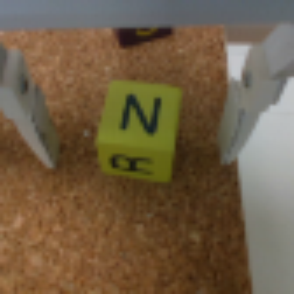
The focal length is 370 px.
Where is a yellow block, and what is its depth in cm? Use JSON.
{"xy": [138, 134], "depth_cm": 15.9}
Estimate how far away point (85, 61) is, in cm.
22.5
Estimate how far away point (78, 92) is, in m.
0.213
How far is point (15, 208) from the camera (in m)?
0.178
